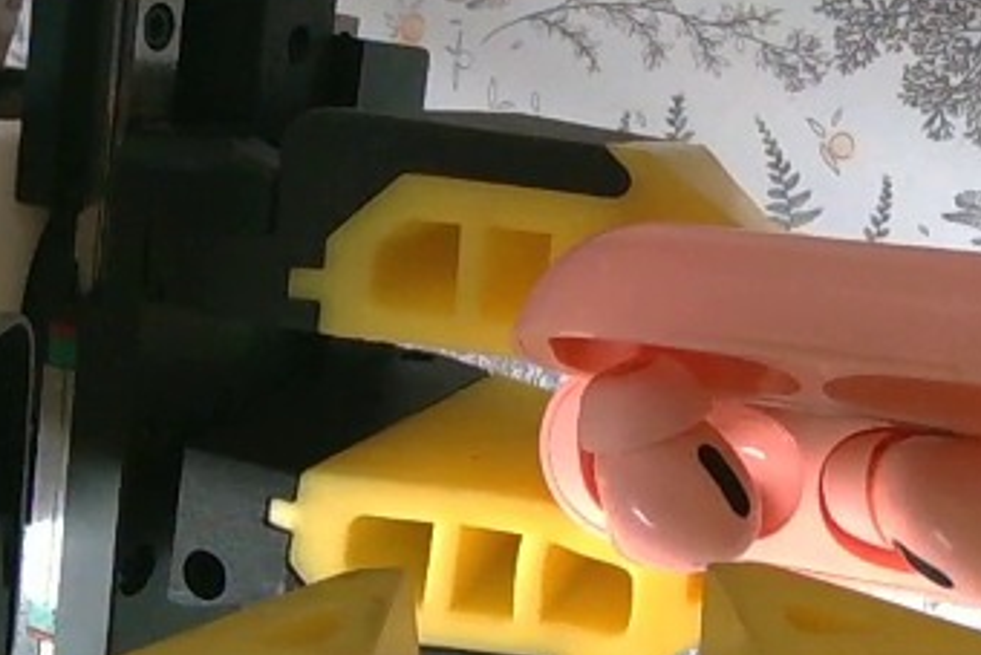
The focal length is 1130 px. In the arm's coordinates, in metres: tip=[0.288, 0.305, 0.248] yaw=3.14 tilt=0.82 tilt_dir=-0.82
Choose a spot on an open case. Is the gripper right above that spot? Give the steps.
Open case: at (855, 347)
Where the gripper would land: (675, 573)
Gap right in the picture ≈ 0.020 m
Gap up in the picture ≈ 0.022 m
Picture right, in the arm's axes = (cos(yaw), sin(yaw)) = (cos(3.14), sin(3.14)) = (-1.000, 0.002)
Picture up, in the arm's axes = (-sin(yaw), cos(yaw)) = (-0.002, -1.000)
Move = gap right · picture right + gap up · picture up = 0.020 · (-1.000, 0.002) + 0.022 · (-0.002, -1.000) = (-0.020, -0.022) m
Goal = tip + move = (0.288, 0.305) + (-0.020, -0.022) = (0.268, 0.283) m
Length of the move = √((-0.020)² + (-0.022)²) = 0.030 m
Lined up (within 0.02 m)? 0.030 ≥ 0.02, so no
